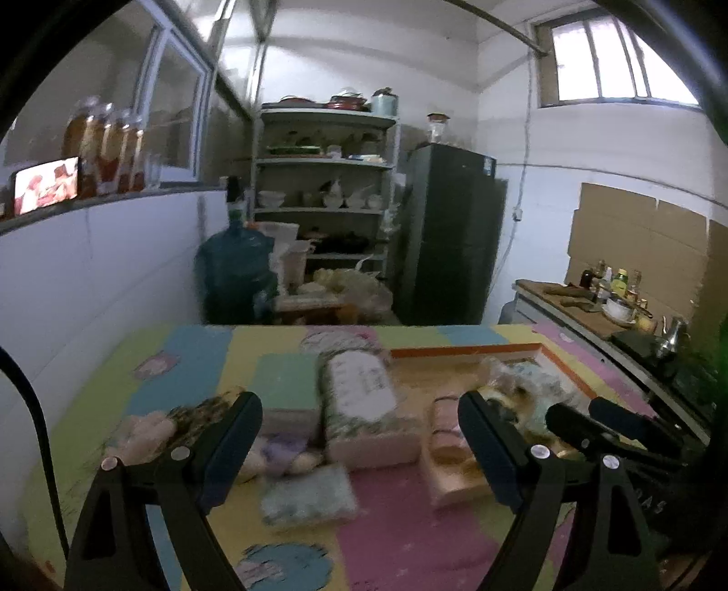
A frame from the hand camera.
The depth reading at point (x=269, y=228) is 4 ft.
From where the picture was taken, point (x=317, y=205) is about 6 ft away.
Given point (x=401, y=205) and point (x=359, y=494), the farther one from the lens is point (x=401, y=205).
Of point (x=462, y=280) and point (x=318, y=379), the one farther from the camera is point (x=462, y=280).
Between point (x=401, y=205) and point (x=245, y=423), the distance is 7 ft.
